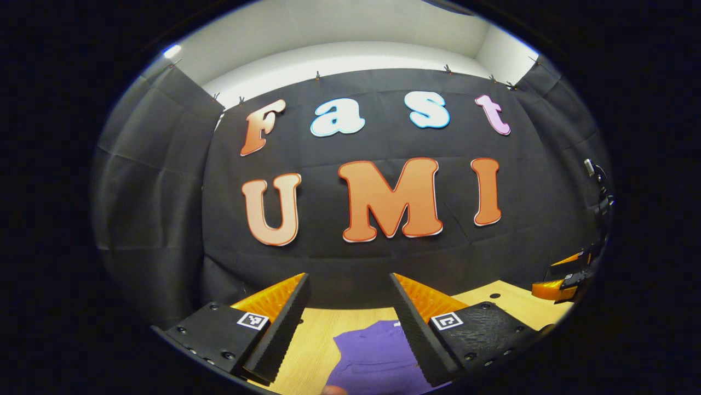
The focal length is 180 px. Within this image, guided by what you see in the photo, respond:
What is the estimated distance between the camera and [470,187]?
1.964ft

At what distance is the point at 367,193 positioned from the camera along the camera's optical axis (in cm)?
64.8

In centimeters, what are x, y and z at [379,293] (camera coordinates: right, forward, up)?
(12.4, 66.0, -44.6)

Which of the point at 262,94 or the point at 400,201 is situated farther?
the point at 262,94

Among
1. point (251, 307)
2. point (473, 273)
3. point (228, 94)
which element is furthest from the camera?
point (228, 94)

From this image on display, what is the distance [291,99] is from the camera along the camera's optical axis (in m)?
0.771

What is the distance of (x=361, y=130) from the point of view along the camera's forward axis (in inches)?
27.05

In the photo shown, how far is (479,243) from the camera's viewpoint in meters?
0.586

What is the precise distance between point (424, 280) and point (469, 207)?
0.399 m

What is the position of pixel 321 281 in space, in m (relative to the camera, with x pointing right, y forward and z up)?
(-0.124, 0.680, -0.388)

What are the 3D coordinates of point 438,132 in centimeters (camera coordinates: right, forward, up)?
(37.9, 63.4, 34.2)

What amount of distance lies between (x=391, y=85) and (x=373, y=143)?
1.353 feet

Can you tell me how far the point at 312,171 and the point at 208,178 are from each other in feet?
2.253

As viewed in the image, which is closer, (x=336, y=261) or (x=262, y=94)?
(x=336, y=261)

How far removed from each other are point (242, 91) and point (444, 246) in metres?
1.672

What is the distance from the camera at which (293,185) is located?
703mm

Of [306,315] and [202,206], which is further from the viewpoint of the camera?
[202,206]

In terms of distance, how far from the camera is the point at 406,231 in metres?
0.624

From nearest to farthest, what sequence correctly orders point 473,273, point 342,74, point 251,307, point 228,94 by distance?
1. point 251,307
2. point 473,273
3. point 342,74
4. point 228,94

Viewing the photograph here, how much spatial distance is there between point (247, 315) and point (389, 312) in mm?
790

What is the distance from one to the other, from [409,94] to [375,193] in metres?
0.591

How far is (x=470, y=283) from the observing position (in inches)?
24.46

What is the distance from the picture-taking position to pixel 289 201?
70.2cm
